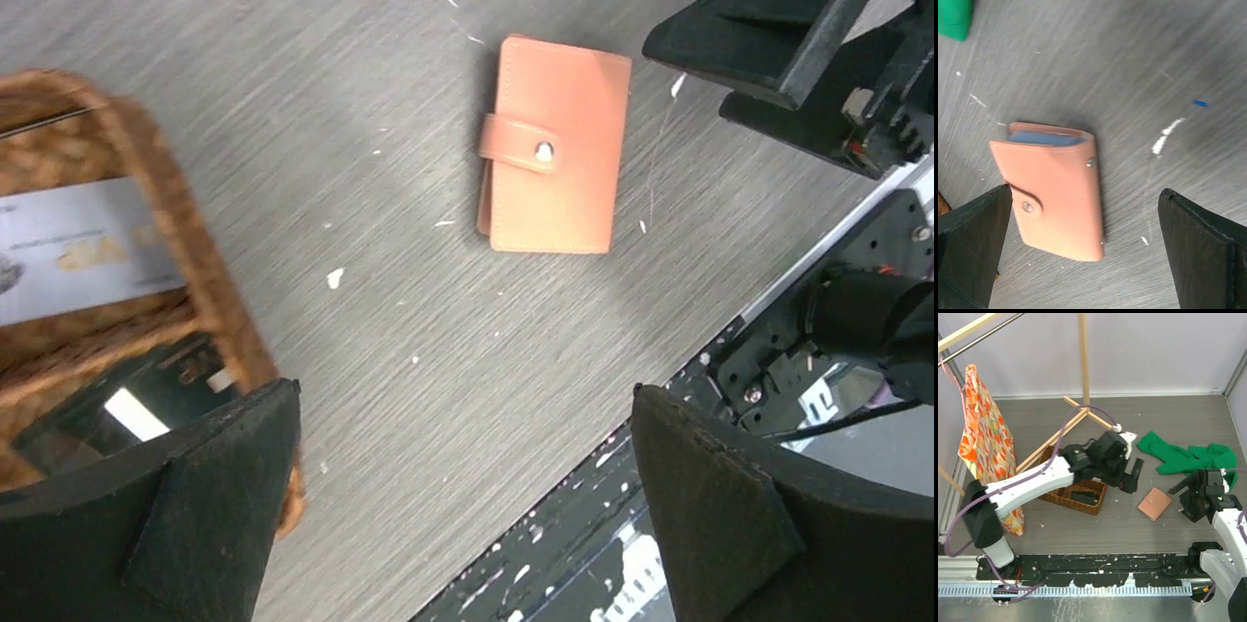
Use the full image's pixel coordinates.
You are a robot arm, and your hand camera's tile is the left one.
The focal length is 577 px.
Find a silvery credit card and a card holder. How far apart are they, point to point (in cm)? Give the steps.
Silvery credit card: pixel (56, 252), depth ≈ 25.5 cm
Card holder: pixel (554, 145), depth ≈ 29.3 cm
Gap across the image ≈ 23.6 cm
Depth gap = 29.3 - 25.5 = 3.8 cm
Distance = √(gap across the image² + depth gap²) = √(23.6² + 3.8²) = 23.9 cm
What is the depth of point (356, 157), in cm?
28.9
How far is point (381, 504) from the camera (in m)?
0.334
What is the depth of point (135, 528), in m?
0.077
